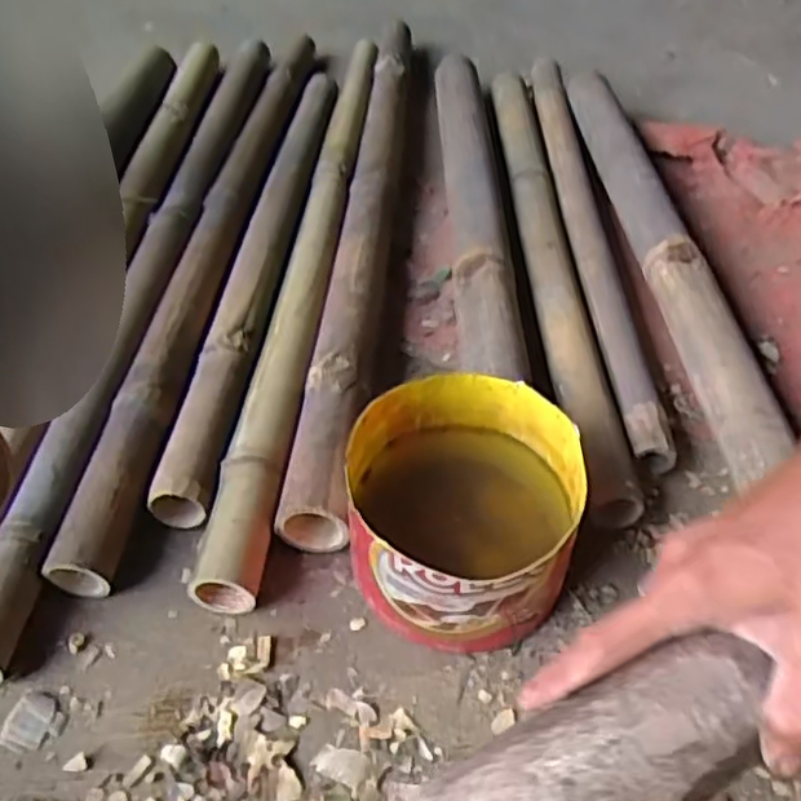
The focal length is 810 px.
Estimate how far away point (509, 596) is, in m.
0.470
